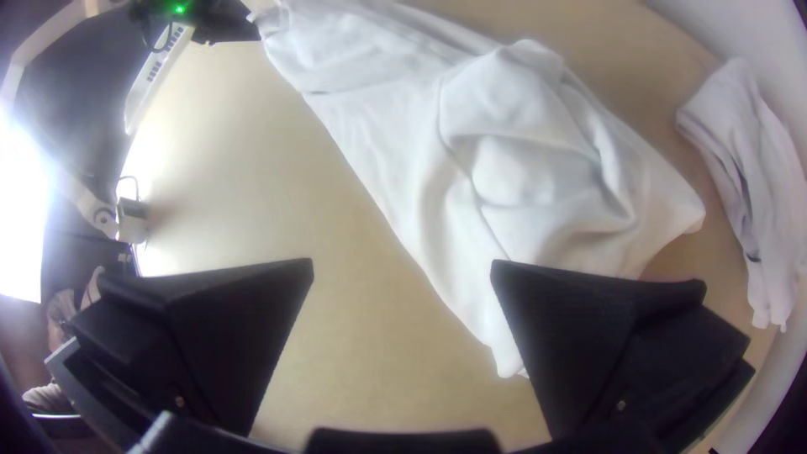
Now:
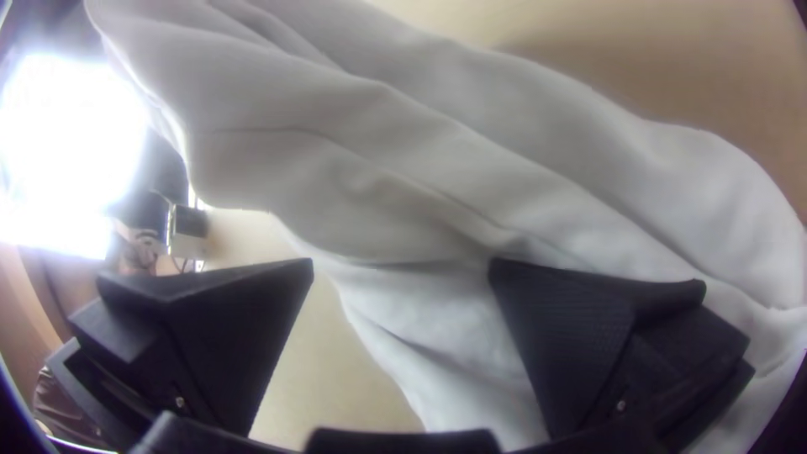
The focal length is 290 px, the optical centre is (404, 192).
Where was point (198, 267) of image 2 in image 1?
[142, 249]
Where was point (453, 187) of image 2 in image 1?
[318, 87]
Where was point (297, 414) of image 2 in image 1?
hidden
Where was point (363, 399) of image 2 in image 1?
[291, 223]
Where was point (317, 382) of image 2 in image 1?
[260, 237]
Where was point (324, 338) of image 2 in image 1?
[263, 201]
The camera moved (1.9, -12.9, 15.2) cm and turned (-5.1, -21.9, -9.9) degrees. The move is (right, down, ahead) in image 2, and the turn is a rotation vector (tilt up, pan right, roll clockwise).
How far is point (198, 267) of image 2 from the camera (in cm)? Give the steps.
In image 1: (142, 249)
Lens distortion: too large to triangulate
Estimated depth ≈ 35.9 cm
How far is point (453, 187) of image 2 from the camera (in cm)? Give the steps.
In image 1: (318, 87)
Lens distortion: too large to triangulate
Estimated depth ≈ 10.7 cm
